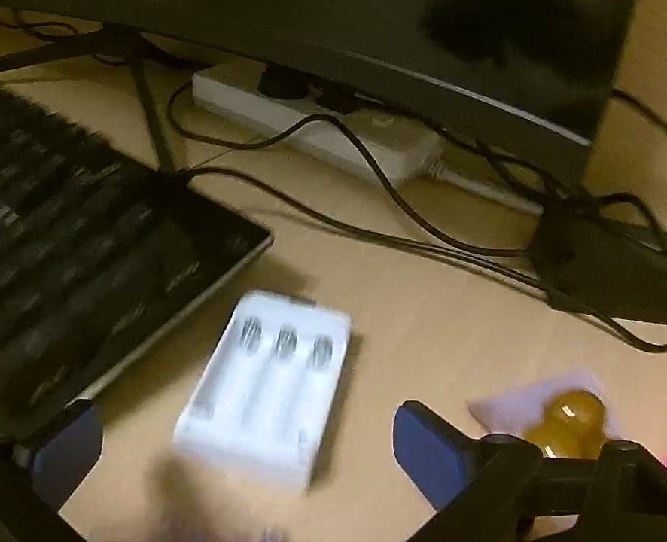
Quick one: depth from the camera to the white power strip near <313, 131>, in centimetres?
35.6 centimetres
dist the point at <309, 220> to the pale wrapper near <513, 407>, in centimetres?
15.3 centimetres
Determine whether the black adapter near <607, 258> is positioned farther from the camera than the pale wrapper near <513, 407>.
yes
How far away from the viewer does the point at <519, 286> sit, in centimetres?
30.2 centimetres
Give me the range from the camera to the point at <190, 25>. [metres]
0.256 metres
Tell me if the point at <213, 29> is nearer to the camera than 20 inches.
yes
